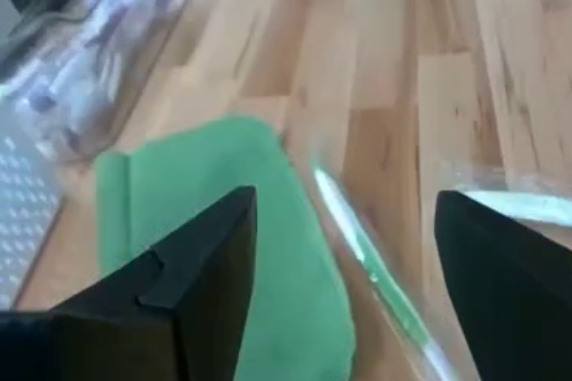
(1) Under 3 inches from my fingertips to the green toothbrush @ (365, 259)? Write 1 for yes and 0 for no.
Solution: 0
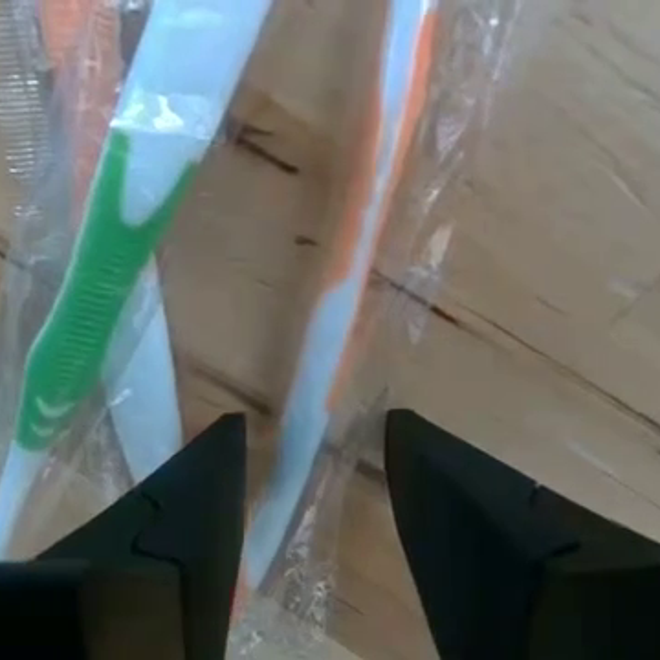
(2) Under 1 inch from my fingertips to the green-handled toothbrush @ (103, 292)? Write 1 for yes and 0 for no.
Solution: 0
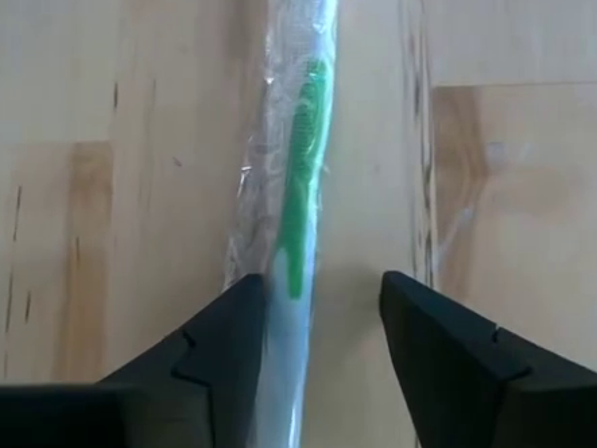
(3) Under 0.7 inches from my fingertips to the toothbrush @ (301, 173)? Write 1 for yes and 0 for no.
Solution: 0
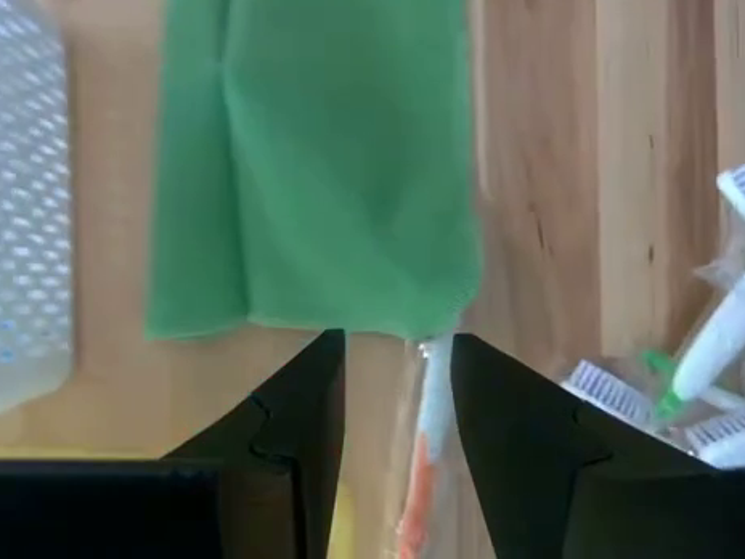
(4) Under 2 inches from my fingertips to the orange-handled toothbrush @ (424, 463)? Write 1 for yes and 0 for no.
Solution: 0
